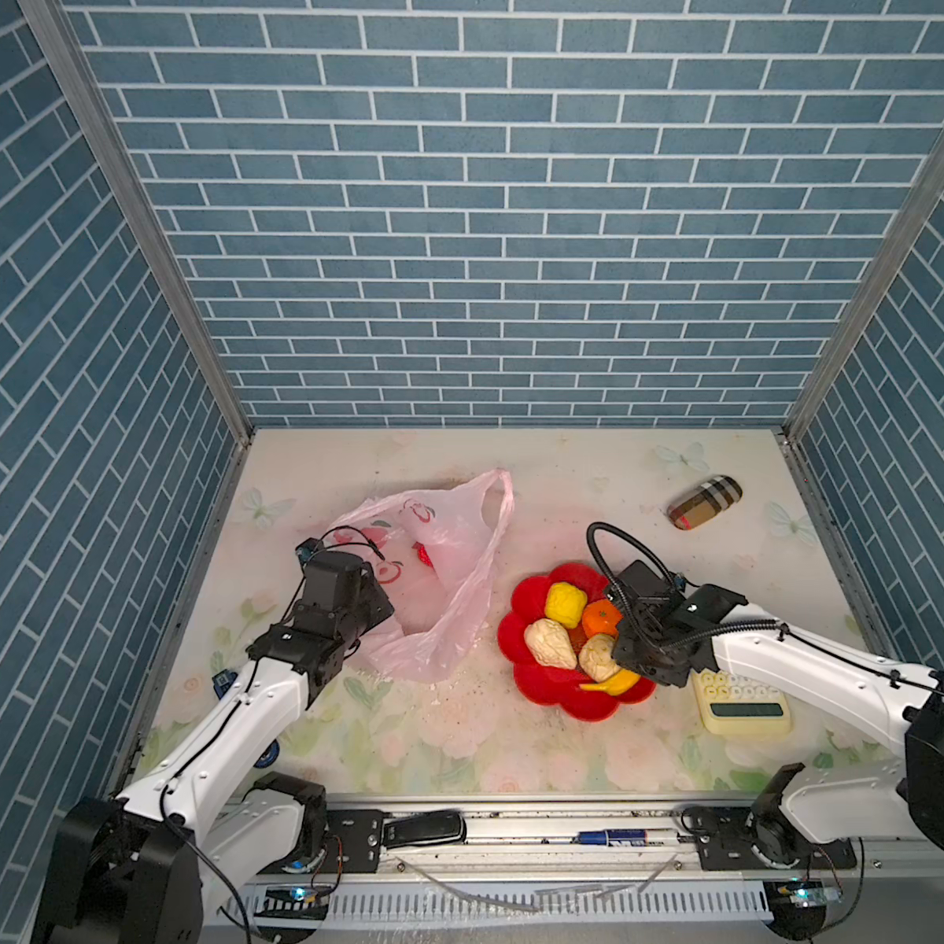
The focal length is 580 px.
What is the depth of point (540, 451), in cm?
122.4
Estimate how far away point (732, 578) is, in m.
1.024
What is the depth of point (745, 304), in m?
1.040
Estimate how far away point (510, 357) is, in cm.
112.8
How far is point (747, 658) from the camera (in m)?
0.560
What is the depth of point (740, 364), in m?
1.146
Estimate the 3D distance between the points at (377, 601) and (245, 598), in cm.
34.0
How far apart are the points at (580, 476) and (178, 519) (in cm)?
75.2
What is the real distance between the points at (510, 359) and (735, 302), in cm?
42.0
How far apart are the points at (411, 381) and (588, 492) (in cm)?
42.1
